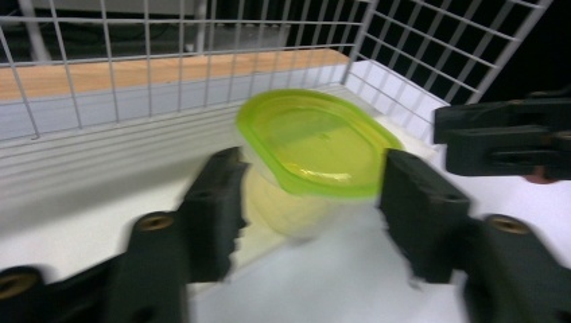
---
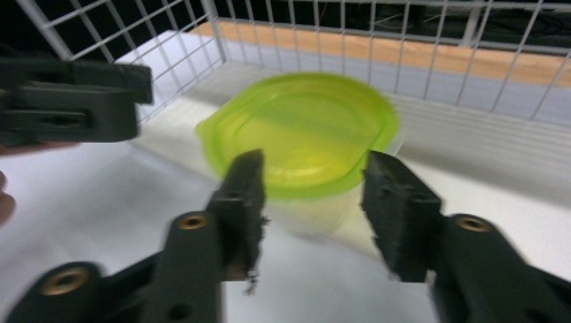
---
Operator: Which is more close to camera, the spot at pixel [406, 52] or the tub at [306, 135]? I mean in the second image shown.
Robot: The tub at [306, 135]
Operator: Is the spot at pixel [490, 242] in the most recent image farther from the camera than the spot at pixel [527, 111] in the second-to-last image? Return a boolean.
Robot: False
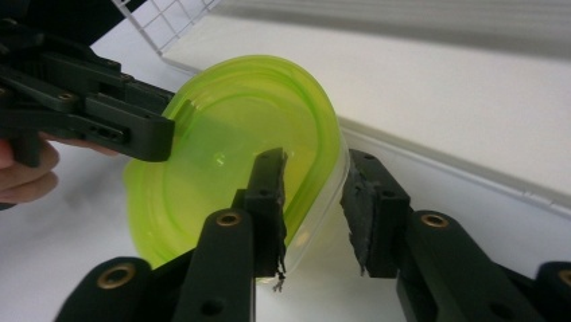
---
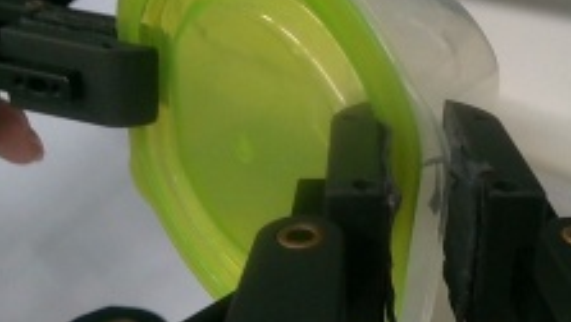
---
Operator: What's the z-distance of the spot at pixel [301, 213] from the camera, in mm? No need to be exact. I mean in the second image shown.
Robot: 199 millimeters
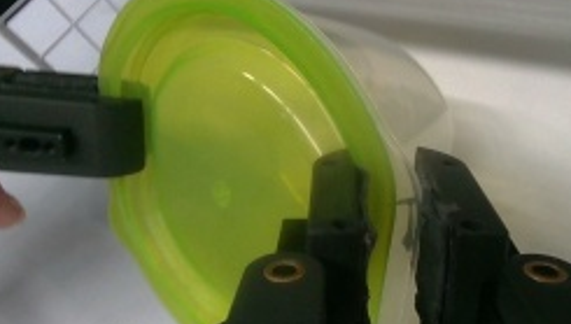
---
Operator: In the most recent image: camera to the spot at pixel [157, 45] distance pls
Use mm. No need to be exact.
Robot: 143 millimeters
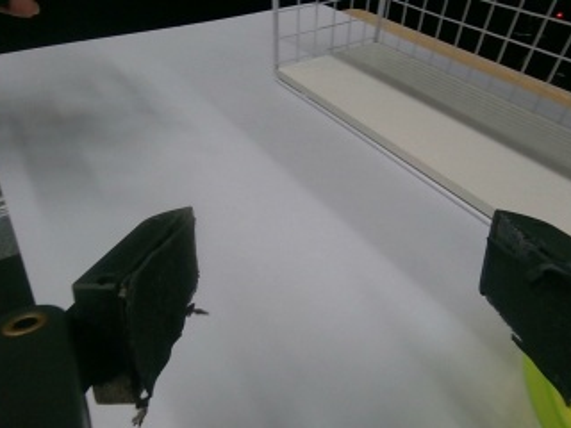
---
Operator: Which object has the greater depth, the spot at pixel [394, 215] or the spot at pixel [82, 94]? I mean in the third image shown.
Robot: The spot at pixel [82, 94]
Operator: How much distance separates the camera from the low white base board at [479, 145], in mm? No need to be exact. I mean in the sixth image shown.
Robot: 320 millimeters
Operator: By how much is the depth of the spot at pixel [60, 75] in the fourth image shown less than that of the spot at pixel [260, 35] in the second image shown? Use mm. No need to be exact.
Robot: 300 millimeters
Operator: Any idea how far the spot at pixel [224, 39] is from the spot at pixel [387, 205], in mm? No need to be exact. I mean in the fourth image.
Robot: 76 millimeters
